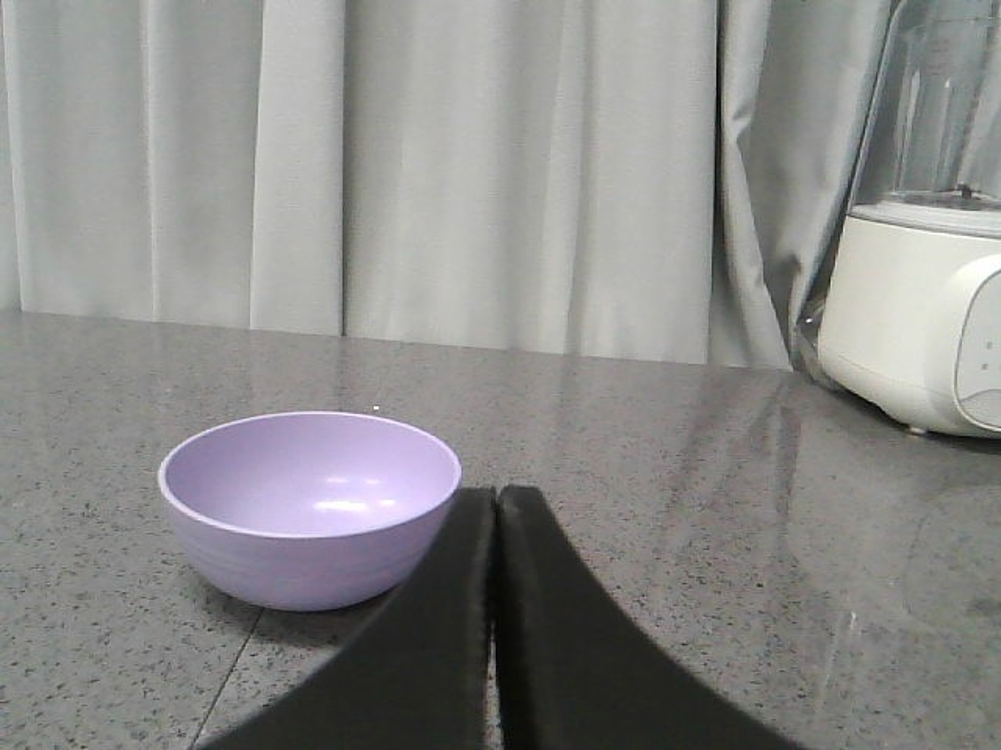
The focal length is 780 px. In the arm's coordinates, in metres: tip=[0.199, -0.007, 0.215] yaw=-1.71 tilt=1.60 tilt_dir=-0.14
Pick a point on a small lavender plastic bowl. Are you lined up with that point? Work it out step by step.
Small lavender plastic bowl: at (304, 511)
Spot straight below the gripper: below the picture
Error right in the picture ≈ -0.076 m
Error up in the picture ≈ 0.253 m
Picture right, in the arm's axes = (cos(yaw), sin(yaw)) = (cos(-1.71), sin(-1.71)) = (-0.139, -0.990)
Picture up, in the arm's axes = (-sin(yaw), cos(yaw)) = (0.990, -0.139)
Move = error right × picture right + error up × picture up = -0.076 × (-0.139, -0.990) + 0.253 × (0.990, -0.139) = (0.261, 0.040) m
New position = tip + move = (0.199, -0.007) + (0.261, 0.040) = (0.460, 0.033) m
Length of the move = √(0.261² + 0.040²) = 0.264 m
Lined up (within 0.02 m)? 0.264 ≥ 0.02, so no
